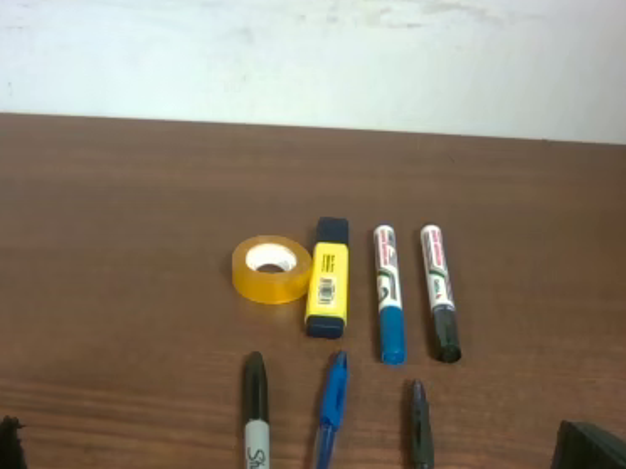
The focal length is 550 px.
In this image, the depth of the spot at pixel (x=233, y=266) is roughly 0.378 m.
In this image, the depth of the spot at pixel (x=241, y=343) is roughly 0.337 m.
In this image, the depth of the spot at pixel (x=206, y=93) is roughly 0.606 m.
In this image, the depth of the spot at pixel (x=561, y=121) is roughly 0.616 m.
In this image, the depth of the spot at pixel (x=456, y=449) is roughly 0.282 m.
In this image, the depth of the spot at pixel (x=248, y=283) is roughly 0.369 m.
